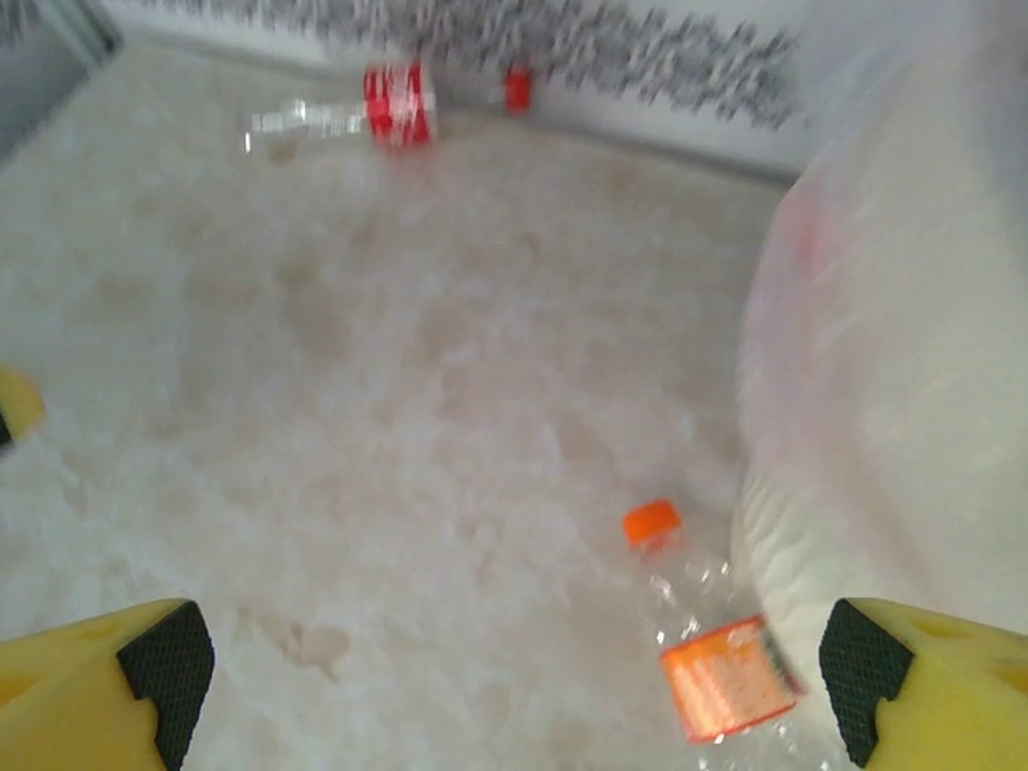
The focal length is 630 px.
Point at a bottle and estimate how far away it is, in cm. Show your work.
Location: (733, 686)
Endpoints: (666, 677), (764, 625)
Size in the image = sqrt((764 - 666)^2 + (677 - 625)^2) = 111 px
Physical size ≈ 5.2 cm
Depth = focal length * physical size / size in the image = 630 * 5.2 / 111 = 29.5 cm
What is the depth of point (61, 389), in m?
0.466
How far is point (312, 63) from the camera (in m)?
0.594
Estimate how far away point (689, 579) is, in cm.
35.8
